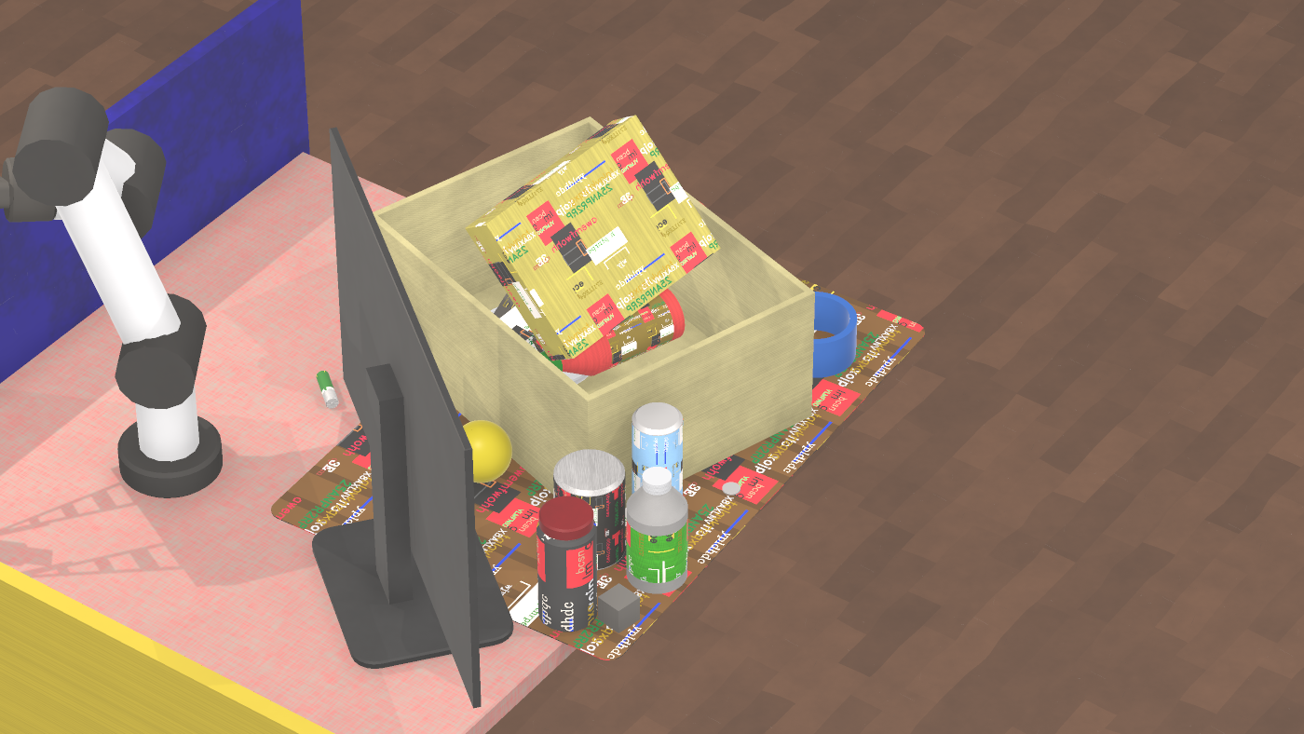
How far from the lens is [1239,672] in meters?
5.43

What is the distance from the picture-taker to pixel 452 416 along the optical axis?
421.2 cm

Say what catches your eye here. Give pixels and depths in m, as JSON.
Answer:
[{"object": "ball", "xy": [488, 450], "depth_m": 4.716}, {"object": "jar", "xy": [566, 564], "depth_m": 4.510}]

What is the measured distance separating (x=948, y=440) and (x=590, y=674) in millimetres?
638

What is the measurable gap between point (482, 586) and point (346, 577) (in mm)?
142

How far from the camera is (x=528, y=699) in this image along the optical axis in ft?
17.70

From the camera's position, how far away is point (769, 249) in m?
6.09

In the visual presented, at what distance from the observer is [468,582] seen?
428.3 cm

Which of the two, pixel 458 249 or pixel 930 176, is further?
pixel 930 176

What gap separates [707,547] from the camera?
467.9 cm

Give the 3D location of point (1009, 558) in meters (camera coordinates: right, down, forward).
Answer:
(0.447, 0.239, 5.595)

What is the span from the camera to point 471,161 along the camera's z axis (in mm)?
6247

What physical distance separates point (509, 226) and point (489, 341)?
0.13 meters

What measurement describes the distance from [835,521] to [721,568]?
17.2 cm

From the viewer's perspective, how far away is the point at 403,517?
452.8 cm

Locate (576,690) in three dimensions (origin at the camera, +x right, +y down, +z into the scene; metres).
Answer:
(-0.092, 0.391, 5.408)

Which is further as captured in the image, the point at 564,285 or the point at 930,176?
the point at 930,176

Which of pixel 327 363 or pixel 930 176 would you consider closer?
pixel 327 363
